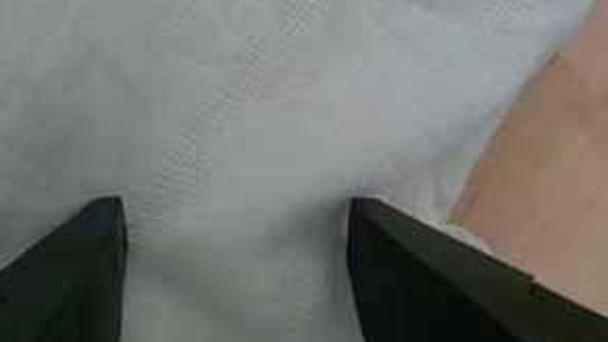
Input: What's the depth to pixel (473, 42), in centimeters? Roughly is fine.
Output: Pixel (473, 42) sits about 12 cm away.
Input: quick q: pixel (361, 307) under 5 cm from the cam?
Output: No
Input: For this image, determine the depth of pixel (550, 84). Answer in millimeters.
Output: I'd say 202 mm.
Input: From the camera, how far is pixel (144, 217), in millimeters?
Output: Depth: 106 mm.
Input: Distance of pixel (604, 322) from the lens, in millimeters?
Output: 75 mm from the camera.
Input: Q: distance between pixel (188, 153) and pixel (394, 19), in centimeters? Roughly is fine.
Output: About 4 cm.
